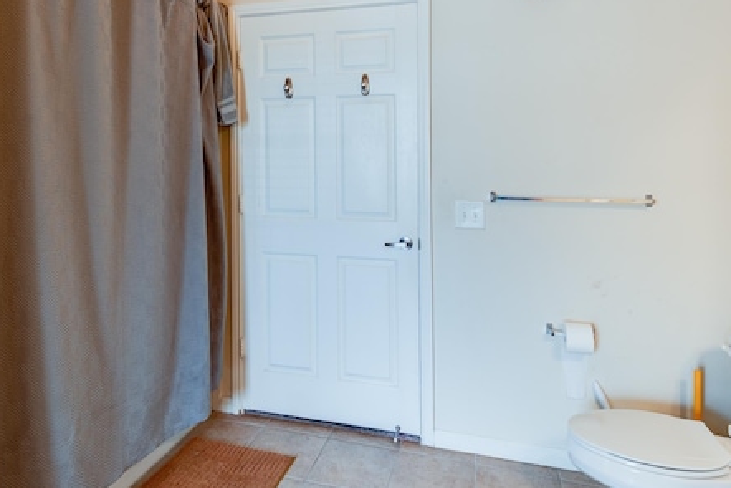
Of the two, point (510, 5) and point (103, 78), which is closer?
point (103, 78)

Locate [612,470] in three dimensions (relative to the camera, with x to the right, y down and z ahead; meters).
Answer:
(0.75, 0.69, 1.55)

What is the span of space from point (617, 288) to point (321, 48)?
64.1 inches

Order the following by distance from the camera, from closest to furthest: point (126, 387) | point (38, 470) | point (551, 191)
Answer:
point (38, 470) → point (126, 387) → point (551, 191)

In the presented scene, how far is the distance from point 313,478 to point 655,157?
186 centimetres

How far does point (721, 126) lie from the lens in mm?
1896

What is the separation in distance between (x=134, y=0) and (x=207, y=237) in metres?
0.97

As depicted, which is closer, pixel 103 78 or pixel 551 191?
pixel 103 78

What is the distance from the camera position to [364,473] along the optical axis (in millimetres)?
2074

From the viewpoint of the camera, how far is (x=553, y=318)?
2.10m

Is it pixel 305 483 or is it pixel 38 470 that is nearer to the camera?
pixel 38 470

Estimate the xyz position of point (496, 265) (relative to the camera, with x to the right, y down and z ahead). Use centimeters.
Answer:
(56, 9, 214)

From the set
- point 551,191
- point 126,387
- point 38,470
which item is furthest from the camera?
point 551,191

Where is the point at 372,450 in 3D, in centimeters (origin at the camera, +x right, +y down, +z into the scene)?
(3, 94, 225)

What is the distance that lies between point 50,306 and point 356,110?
1.45 meters

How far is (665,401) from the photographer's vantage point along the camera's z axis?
2031 mm

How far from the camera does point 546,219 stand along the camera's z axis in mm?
2075

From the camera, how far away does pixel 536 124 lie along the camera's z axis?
205 cm

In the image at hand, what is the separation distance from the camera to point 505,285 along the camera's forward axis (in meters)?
2.14

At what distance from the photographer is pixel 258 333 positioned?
2446mm

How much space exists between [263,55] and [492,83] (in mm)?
1064

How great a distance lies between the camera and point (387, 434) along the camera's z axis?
7.72ft

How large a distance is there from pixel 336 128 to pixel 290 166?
29 centimetres
